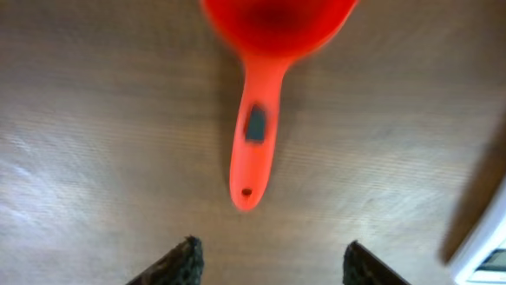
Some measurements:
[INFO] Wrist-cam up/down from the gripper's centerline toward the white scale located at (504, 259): Down
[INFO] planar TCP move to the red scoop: Left by 0.00 m, up by 0.07 m
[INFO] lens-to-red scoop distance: 0.12 m
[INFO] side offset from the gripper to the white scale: Right by 0.16 m
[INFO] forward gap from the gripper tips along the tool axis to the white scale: 0.07 m
